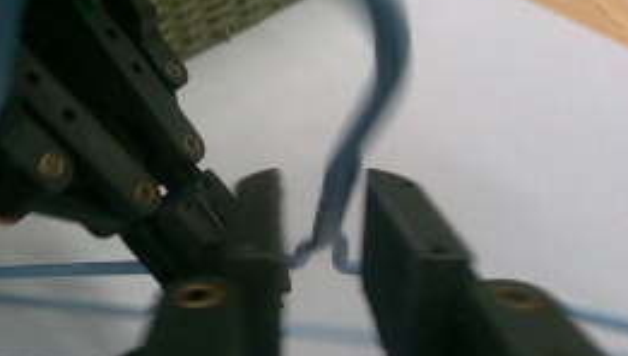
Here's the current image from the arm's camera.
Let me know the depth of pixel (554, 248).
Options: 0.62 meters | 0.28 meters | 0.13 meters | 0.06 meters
0.28 meters
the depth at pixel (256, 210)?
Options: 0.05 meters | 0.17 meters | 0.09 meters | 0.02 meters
0.09 meters
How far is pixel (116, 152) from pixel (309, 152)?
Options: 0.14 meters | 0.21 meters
0.21 meters
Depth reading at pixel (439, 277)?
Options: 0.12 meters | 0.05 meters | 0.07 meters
0.07 meters
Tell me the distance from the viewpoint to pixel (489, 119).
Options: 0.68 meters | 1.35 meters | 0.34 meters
0.34 meters
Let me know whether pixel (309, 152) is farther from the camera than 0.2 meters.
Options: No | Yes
Yes
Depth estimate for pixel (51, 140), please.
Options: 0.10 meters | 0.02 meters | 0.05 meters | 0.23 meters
0.10 meters
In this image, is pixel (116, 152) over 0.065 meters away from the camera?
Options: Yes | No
Yes
